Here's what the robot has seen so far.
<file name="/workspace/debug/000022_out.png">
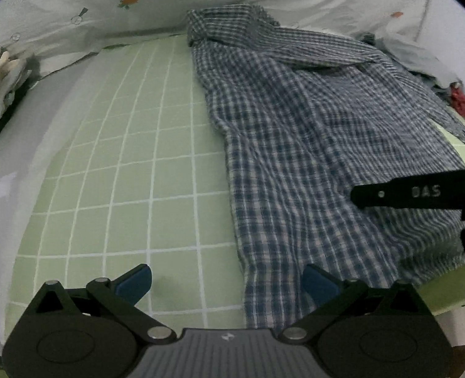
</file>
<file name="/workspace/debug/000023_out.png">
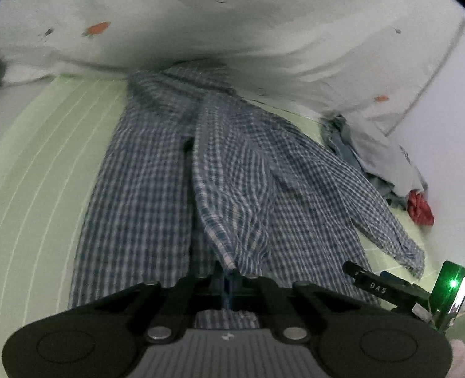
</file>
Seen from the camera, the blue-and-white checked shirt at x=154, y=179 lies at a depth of 0.268 metres.
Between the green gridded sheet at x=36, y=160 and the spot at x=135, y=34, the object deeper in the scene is the spot at x=135, y=34.
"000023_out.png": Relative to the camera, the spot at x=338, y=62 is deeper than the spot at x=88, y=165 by 0.230 metres.
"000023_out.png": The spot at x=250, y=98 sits 0.573 metres from the camera.
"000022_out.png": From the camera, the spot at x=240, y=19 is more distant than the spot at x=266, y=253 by 0.188 metres.
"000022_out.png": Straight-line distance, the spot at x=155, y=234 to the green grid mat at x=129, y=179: 0.067 metres.
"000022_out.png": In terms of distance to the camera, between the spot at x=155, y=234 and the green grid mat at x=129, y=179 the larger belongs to the green grid mat at x=129, y=179.
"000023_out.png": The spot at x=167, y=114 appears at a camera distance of 0.342 metres.
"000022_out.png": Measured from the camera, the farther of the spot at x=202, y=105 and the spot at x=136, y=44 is the spot at x=136, y=44.
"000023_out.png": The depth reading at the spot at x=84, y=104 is 0.346 metres.
